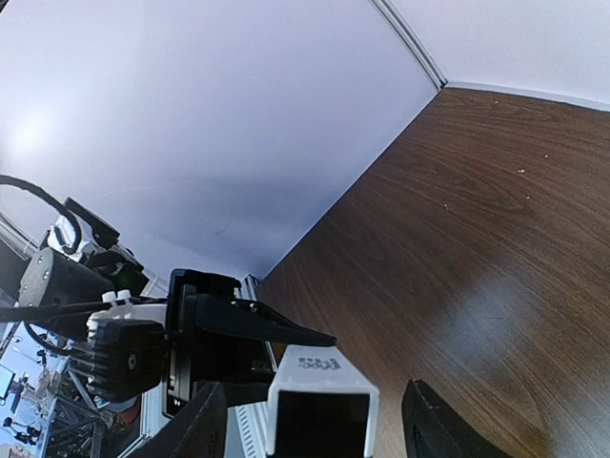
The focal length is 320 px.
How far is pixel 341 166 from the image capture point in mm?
789

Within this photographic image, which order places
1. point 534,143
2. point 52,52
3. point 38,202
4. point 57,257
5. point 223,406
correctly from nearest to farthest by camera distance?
1. point 223,406
2. point 57,257
3. point 534,143
4. point 52,52
5. point 38,202

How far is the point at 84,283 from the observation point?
18.7 cm

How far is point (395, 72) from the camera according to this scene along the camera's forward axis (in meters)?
0.734

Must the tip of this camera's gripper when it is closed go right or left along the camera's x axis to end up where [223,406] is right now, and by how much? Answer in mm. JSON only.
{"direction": "left", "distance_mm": 30}

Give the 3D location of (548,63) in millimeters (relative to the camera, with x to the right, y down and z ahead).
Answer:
(423, -289, 412)

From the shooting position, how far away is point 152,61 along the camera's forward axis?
0.565 metres

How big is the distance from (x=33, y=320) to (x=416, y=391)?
0.218m

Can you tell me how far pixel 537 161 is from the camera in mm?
409

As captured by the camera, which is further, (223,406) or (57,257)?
(57,257)

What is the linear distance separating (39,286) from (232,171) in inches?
22.87

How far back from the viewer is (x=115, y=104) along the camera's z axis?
0.574 m

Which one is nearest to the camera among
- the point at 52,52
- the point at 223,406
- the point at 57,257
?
the point at 223,406

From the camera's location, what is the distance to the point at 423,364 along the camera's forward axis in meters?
0.369

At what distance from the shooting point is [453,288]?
40.6 cm

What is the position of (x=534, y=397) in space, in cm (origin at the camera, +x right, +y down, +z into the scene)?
(23.3, 17.6, 24.7)

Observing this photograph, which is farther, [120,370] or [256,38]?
[256,38]

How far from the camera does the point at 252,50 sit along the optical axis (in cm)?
62.0

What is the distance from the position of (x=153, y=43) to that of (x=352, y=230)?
57.7 centimetres

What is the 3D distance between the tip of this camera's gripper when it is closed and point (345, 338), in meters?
0.418

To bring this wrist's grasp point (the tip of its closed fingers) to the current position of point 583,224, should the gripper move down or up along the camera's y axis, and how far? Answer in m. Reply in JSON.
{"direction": "up", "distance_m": 0.057}

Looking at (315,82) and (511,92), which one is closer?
(511,92)

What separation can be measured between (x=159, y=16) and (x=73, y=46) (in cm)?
20.2

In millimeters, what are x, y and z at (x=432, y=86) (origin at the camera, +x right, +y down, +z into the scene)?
(329, -377, 770)

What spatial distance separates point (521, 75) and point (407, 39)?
31.2 cm

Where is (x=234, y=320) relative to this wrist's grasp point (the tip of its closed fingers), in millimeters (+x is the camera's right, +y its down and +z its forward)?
(-44, -2, 83)

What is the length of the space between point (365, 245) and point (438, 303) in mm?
210
